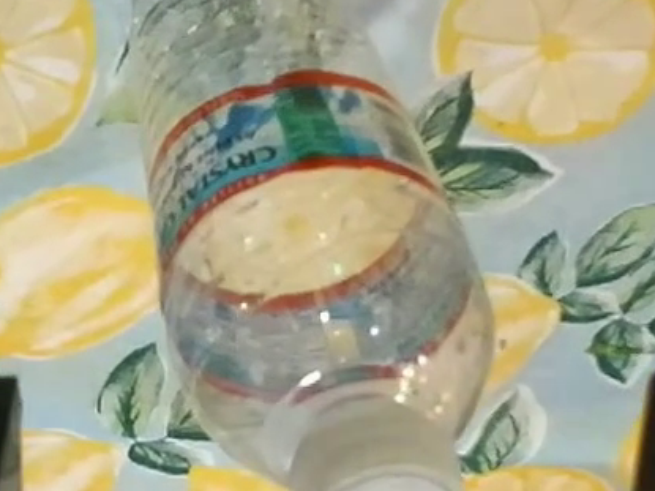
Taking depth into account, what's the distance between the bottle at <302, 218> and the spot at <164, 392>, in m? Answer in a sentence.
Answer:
The direct distance between the bottle at <302, 218> and the spot at <164, 392> works out to 0.227 meters.
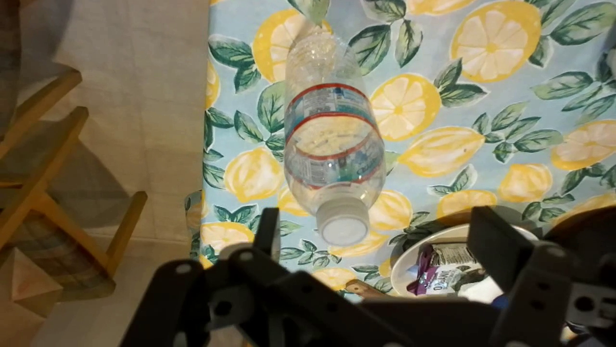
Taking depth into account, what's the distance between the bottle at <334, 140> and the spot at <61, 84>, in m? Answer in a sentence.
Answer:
The direct distance between the bottle at <334, 140> and the spot at <61, 84> works out to 1.139 meters.
